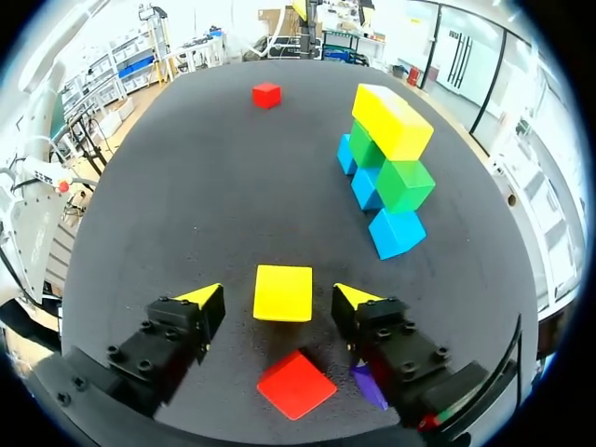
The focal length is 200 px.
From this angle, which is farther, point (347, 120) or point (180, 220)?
point (347, 120)

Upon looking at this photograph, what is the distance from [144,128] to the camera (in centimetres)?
25.0

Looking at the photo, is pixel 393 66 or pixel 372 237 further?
pixel 393 66

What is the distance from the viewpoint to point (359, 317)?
7.0cm

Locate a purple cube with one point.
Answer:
[370,386]

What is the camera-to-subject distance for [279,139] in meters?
0.213

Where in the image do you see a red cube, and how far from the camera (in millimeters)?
(296, 384), 70 millimeters

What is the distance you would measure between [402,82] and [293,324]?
15.252 feet

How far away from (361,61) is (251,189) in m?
4.631

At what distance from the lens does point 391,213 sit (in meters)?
0.122

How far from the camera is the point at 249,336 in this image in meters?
0.108

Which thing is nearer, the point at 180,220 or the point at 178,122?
the point at 180,220

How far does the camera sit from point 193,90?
32.2cm

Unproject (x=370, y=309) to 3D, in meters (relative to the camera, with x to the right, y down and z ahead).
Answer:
(0.036, 0.040, 0.072)

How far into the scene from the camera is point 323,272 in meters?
0.133

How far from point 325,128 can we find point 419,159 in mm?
133

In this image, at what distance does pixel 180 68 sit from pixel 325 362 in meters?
4.306

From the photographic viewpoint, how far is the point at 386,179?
12.0 centimetres

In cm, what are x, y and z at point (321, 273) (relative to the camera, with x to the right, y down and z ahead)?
(2.6, 4.0, 13.3)
